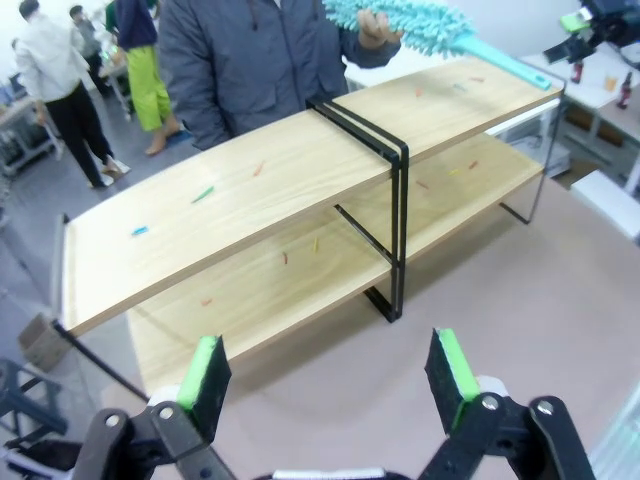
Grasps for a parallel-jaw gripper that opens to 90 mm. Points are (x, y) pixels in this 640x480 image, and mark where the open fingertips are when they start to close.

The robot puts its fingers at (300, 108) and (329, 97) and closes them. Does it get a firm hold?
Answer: No

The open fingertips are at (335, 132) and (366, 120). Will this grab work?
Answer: Yes

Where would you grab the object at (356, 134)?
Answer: [[340, 144], [385, 126]]

